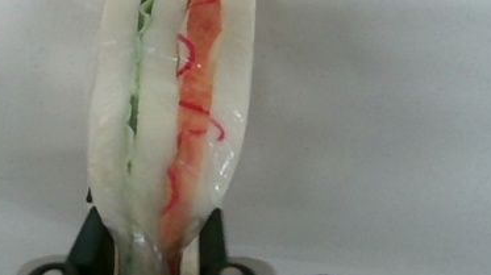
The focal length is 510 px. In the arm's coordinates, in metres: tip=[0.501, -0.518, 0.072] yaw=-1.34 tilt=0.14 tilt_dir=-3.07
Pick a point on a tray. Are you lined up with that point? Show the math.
Tray: at (427, 165)
Spot straight below the gripper: (157, 233)
Offset right in the image ~ 0.116 m
Offset up in the image ~ -0.013 m (as if seen from straight overhead; perspective puts the point's pixel above the landing spot)
Image right, in the arm's axes = (cos(yaw), sin(yaw)) = (cos(-1.34), sin(-1.34)) = (0.229, -0.973)
Image up, in the arm's axes = (-sin(yaw), cos(yaw)) = (0.973, 0.229)
Move = offset right * image right + offset up * image up = 0.116 * (0.229, -0.973) + (-0.013) * (0.973, 0.229) = (0.014, -0.116) m
New position = tip + move = (0.501, -0.518) + (0.014, -0.116) = (0.515, -0.634) m
Distance to move = sqrt(0.014**2 + (-0.116)**2) = 0.117 m
Lined up (within 0.02 m)? 0.117 >= 0.02, so no
